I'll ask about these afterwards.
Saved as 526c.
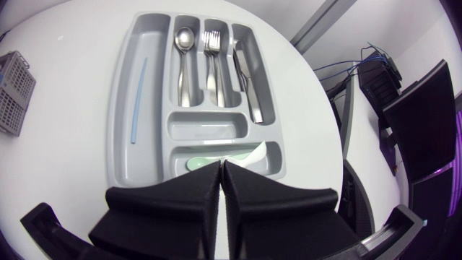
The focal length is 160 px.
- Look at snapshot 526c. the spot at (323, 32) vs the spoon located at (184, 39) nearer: The spoon located at (184, 39)
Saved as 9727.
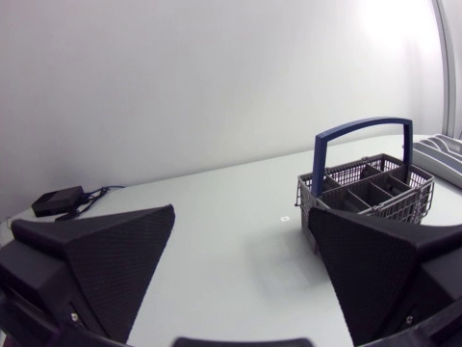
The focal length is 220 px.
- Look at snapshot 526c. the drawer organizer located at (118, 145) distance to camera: 209 mm
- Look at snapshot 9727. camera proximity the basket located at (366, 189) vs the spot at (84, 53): The basket located at (366, 189)
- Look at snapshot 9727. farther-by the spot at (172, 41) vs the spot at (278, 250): 242 mm
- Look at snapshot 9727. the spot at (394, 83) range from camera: 767 mm
